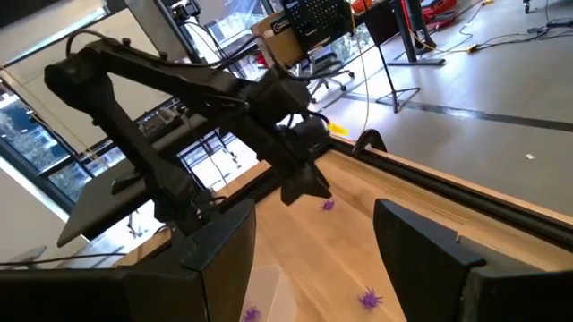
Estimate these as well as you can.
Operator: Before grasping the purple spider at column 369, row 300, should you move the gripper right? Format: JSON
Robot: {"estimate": true}
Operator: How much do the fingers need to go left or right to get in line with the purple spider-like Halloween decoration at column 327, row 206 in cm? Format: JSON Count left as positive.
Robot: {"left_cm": -5.4}
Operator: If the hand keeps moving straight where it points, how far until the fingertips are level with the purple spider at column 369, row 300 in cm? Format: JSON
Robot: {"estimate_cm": 18.1}
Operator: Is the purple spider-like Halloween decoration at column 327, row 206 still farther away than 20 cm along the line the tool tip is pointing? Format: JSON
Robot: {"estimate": true}
